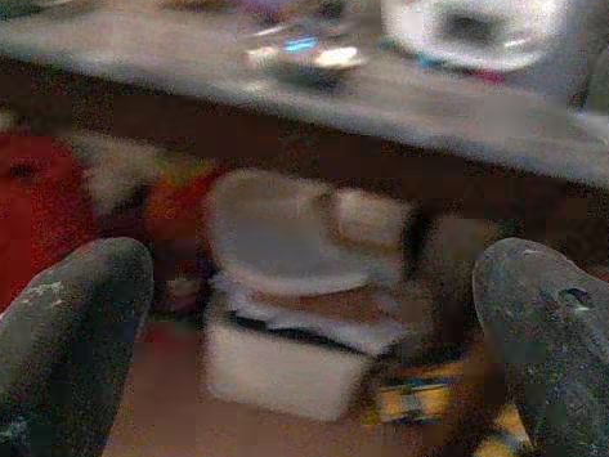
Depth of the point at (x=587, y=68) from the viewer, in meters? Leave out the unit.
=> 1.003
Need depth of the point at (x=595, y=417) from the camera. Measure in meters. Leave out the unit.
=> 0.067
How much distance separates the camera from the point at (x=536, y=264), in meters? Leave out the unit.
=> 0.089
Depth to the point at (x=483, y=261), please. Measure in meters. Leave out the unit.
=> 0.102
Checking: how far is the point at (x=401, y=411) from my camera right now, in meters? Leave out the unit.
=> 0.990
